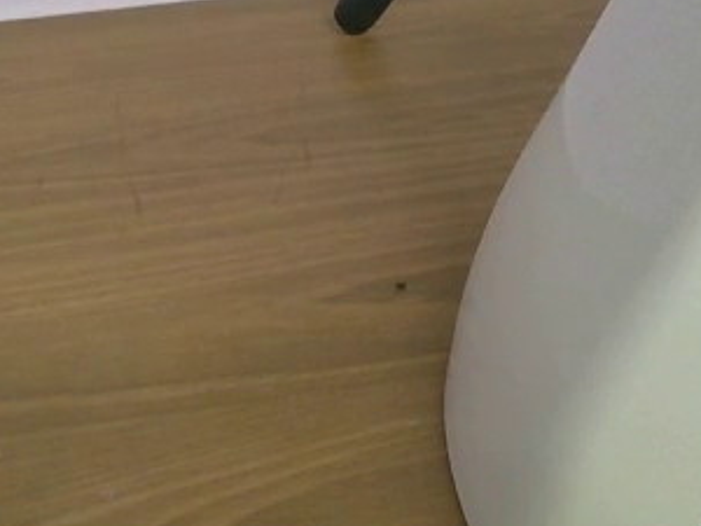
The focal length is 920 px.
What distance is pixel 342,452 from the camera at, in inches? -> Depth: 9.1 inches.
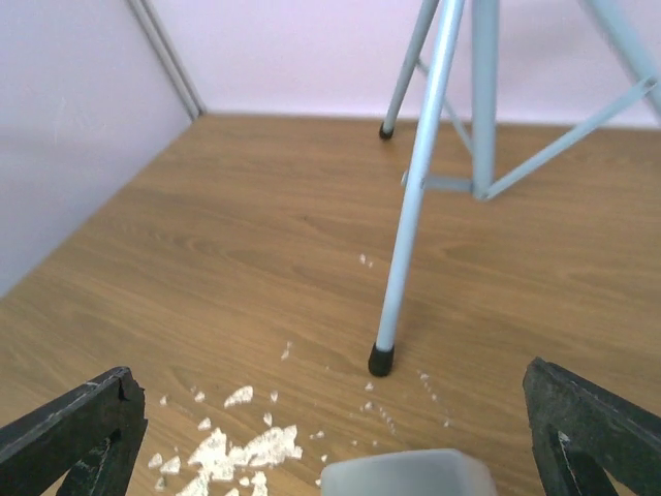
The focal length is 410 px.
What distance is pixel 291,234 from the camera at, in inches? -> Depth: 18.6 inches.
